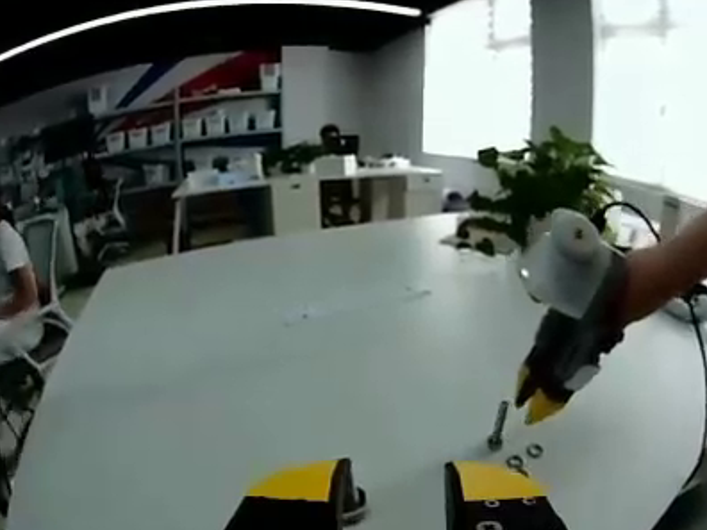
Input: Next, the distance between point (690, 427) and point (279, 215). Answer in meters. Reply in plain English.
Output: I get 2.93 meters.
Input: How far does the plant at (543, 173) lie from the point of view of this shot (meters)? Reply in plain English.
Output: Depth: 0.89 meters.
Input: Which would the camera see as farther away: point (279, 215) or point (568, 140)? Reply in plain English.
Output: It's point (279, 215).
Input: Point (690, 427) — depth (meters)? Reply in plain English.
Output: The depth is 0.31 meters.
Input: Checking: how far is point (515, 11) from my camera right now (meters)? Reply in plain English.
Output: Somewhere near 2.54 meters.
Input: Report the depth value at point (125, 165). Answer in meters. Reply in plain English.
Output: Roughly 4.44 meters.
